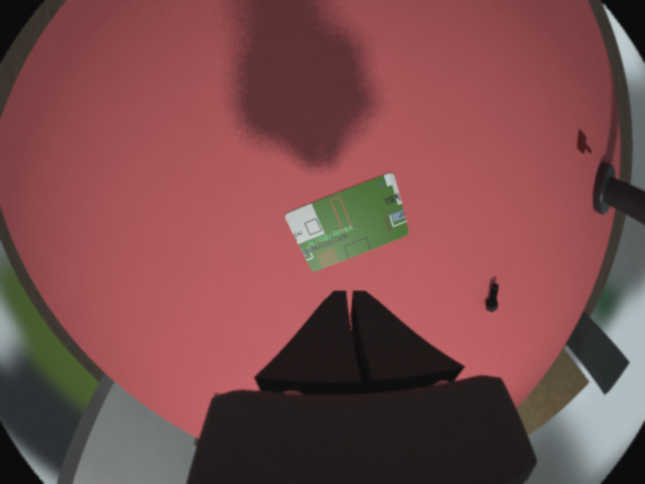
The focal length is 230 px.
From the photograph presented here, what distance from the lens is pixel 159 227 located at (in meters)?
0.162

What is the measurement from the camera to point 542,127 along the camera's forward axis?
137 mm

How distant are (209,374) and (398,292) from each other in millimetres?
270

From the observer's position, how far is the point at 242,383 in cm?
26.3

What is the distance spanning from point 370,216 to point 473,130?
115 mm

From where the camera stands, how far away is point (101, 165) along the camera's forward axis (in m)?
0.131

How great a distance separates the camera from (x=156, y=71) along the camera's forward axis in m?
0.107

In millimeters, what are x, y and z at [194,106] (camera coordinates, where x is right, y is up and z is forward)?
(-92, 97, 126)

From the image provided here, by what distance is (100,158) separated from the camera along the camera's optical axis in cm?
12.8

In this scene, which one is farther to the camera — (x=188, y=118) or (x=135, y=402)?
(x=135, y=402)

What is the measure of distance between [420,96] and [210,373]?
1.259ft

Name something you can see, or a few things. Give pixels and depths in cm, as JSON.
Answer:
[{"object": "bolt", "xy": [492, 300], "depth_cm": 21.2}, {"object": "card", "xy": [349, 222], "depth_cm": 17.1}]

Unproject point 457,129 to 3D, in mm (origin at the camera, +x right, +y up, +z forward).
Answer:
(105, 88, 143)

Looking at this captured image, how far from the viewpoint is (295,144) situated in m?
0.145

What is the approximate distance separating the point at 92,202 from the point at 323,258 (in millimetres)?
239

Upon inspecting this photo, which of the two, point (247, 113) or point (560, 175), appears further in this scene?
point (560, 175)

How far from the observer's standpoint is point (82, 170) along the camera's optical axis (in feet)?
0.421

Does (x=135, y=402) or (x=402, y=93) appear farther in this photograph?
(x=135, y=402)
